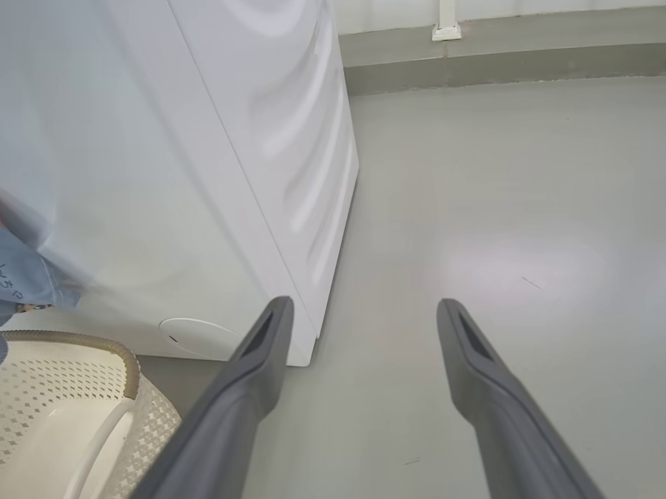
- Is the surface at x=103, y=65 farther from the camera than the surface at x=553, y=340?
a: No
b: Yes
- a
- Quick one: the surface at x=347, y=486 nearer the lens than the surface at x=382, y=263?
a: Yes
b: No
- a
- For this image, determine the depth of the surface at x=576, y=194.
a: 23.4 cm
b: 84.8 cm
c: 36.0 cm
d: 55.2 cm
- d
